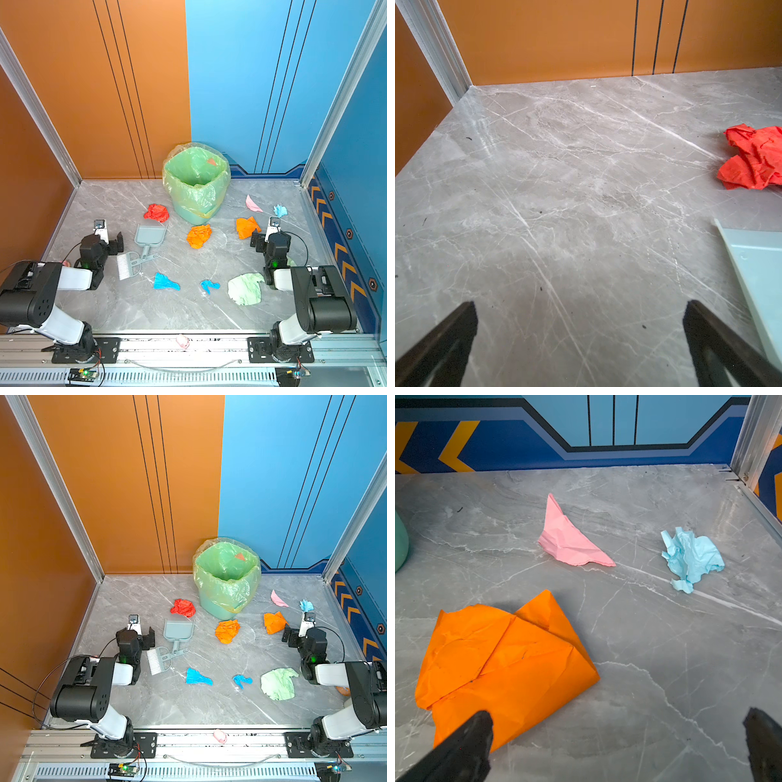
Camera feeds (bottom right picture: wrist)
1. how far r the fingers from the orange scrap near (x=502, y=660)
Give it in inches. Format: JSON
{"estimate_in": 4.1}
